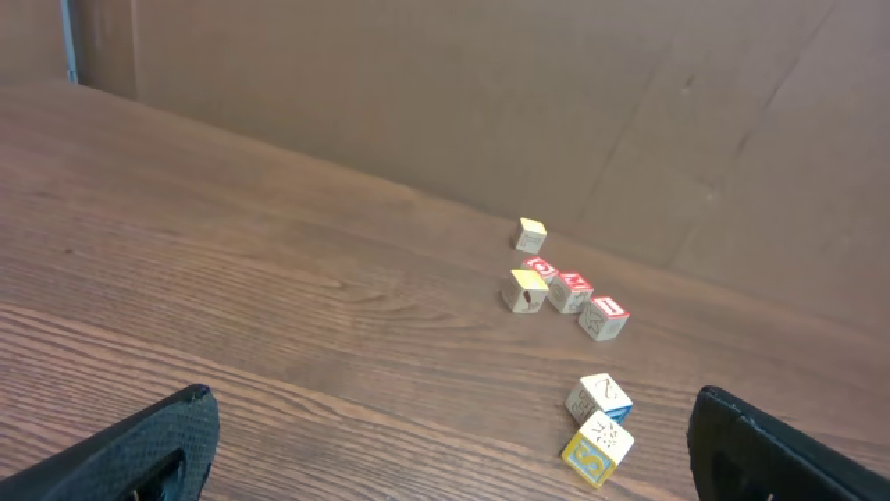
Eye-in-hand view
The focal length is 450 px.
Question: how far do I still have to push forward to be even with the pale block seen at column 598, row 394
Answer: 17.6 centimetres

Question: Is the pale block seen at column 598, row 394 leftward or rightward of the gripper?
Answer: right

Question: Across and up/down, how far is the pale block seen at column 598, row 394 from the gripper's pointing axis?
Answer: right 11.0 centimetres, down 16.3 centimetres

